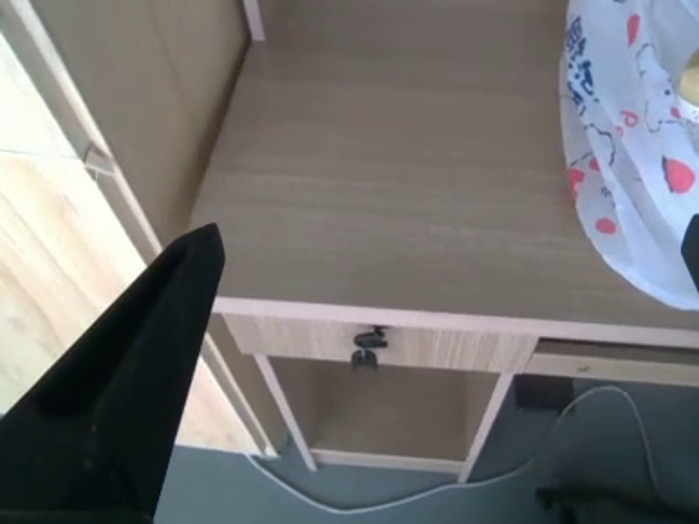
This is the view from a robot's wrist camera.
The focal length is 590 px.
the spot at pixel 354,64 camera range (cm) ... 64
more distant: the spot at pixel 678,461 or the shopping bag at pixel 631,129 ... spot at pixel 678,461
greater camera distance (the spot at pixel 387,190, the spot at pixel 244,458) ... spot at pixel 244,458
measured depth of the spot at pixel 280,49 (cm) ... 66
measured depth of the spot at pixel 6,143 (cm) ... 42
